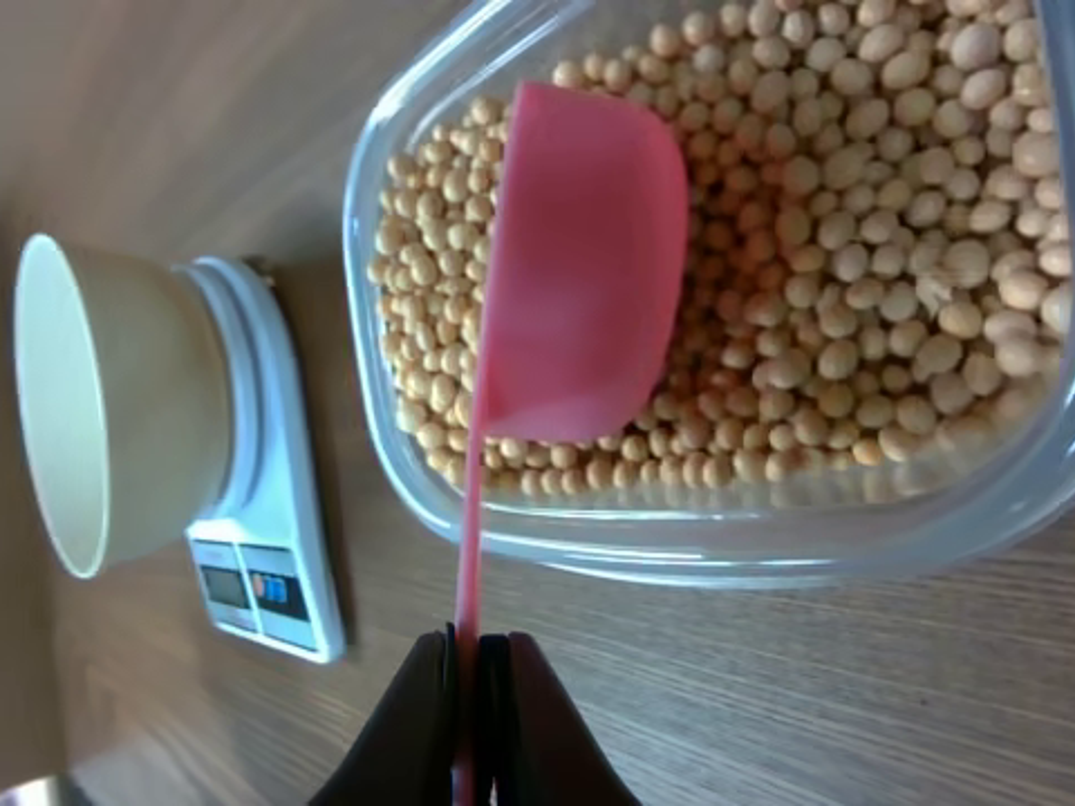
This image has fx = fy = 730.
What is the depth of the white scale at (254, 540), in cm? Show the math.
Real size ≈ 21.3 cm
Edges: (208, 259), (275, 647)
Size in pixels = √((275 - 208)² + (647 - 259)²) = 394 px
Distance from the camera = focal length × real size / size in pixels = 730 × 21.3 / 394 = 39.5 cm
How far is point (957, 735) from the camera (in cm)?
16.1
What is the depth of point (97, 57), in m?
0.589
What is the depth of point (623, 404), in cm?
13.8
